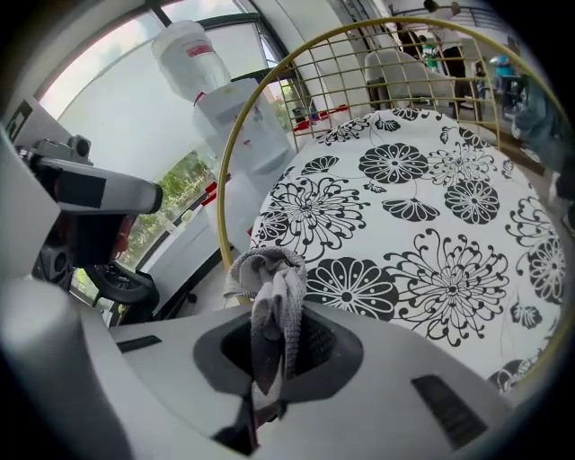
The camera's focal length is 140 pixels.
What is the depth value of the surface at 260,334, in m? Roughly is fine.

0.07 m.

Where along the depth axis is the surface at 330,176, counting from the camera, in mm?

208 mm.

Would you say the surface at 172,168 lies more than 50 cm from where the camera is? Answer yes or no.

Yes.

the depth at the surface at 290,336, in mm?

73 mm.

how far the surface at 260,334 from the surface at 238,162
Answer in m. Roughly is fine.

0.65 m.

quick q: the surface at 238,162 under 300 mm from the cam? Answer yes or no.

No.

